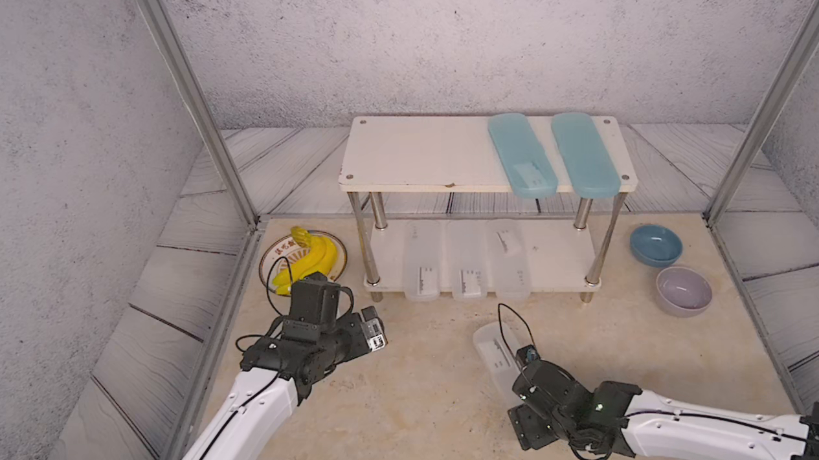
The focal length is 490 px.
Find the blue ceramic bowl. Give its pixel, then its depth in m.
(654, 244), 1.148 m
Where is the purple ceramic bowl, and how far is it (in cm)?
(684, 292), 105.0 cm
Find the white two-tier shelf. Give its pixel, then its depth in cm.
(450, 154), 86.0 cm
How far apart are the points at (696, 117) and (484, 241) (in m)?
0.536
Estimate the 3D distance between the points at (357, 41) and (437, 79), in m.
0.174
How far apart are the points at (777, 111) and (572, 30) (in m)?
0.476
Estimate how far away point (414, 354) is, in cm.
99.0
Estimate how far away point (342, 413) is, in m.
0.910
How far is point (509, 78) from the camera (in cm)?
100.0
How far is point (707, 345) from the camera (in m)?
1.005
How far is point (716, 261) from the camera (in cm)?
114.7
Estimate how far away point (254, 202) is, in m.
1.239
